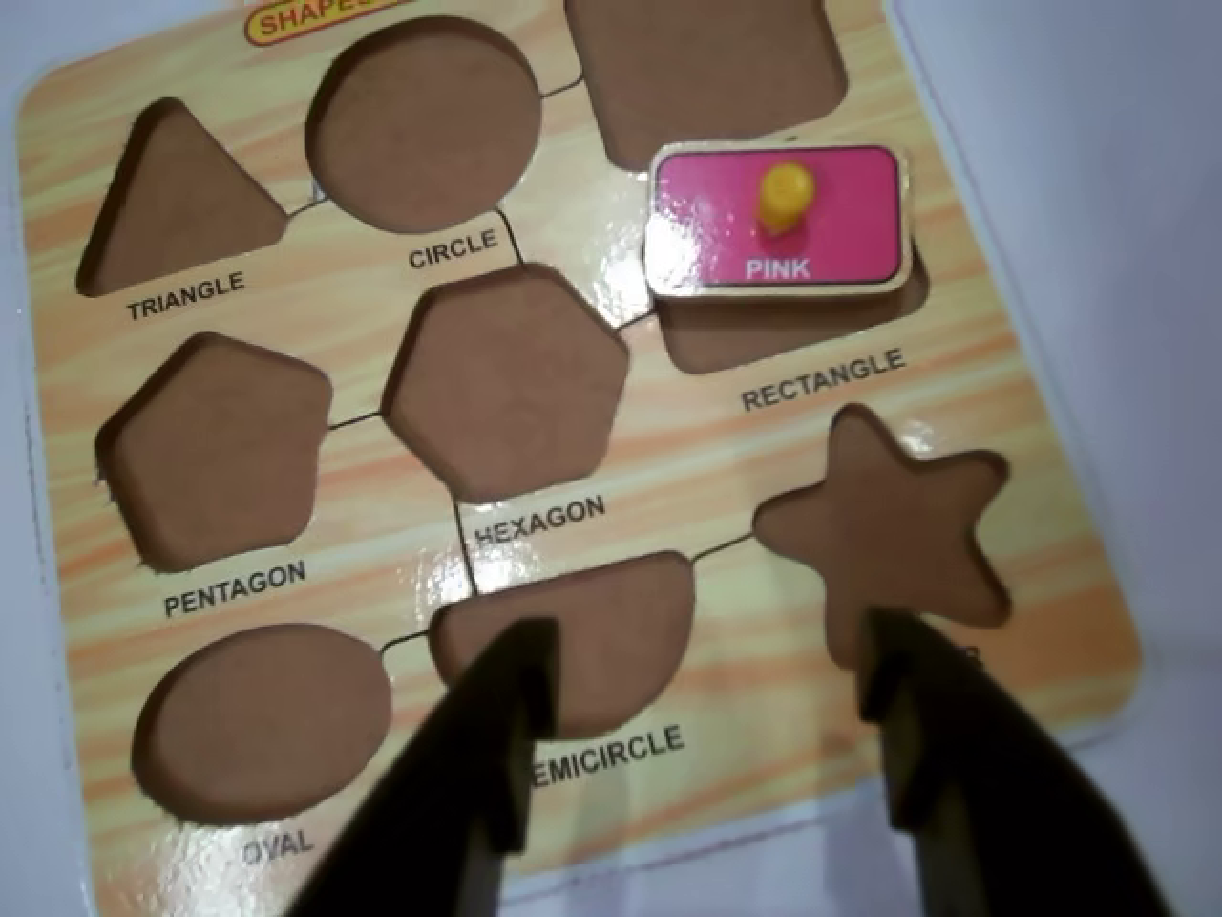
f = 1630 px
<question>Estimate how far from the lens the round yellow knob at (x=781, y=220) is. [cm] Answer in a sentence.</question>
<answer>The depth of the round yellow knob at (x=781, y=220) is 43.2 centimeters.</answer>
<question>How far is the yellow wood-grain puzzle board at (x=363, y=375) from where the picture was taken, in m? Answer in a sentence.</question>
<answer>From where the picture was taken, the yellow wood-grain puzzle board at (x=363, y=375) is about 0.458 meters away.</answer>
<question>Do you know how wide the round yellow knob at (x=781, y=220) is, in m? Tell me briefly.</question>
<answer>The round yellow knob at (x=781, y=220) measures 0.014 meters across.</answer>
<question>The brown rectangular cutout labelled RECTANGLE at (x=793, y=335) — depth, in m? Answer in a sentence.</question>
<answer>The distance between the lens and the brown rectangular cutout labelled RECTANGLE at (x=793, y=335) is 0.438 meters.</answer>
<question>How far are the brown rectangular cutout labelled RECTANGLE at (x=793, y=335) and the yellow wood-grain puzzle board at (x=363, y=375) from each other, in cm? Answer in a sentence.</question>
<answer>The brown rectangular cutout labelled RECTANGLE at (x=793, y=335) and the yellow wood-grain puzzle board at (x=363, y=375) are 12.0 centimeters apart.</answer>
